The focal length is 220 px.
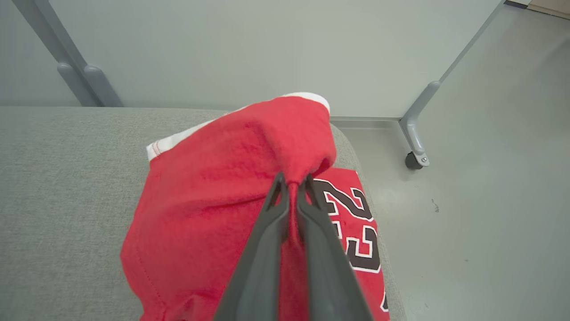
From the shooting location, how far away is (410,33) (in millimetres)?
532

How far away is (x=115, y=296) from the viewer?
17.8 centimetres

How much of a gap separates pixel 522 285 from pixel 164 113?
0.913m

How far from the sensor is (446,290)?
1.700ft

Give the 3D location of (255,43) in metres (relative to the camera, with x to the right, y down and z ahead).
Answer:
(-0.072, -0.272, 0.507)

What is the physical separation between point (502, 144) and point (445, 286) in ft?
2.234

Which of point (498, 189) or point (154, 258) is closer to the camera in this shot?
point (154, 258)

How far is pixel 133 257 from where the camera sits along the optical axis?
0.534ft

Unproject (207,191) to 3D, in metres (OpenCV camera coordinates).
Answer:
(-0.051, 0.020, 0.141)

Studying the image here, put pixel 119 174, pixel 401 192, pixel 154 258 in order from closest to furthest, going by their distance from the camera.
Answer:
pixel 154 258, pixel 119 174, pixel 401 192

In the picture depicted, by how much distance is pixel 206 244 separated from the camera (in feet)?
0.449

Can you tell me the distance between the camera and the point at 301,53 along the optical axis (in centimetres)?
54.2

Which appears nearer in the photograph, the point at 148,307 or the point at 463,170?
the point at 148,307

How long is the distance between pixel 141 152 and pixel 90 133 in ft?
0.253

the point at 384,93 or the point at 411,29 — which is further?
the point at 384,93

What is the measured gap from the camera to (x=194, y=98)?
0.613m

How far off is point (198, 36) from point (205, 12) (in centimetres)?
5.5

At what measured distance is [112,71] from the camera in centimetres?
51.6

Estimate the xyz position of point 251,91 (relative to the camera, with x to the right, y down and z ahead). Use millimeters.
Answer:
(-97, -194, 618)

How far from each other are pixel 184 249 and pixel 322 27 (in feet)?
1.728

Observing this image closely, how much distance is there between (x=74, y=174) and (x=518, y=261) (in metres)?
0.974

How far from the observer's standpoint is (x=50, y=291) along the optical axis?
17.0cm

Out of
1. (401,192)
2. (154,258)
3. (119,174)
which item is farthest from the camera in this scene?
(401,192)
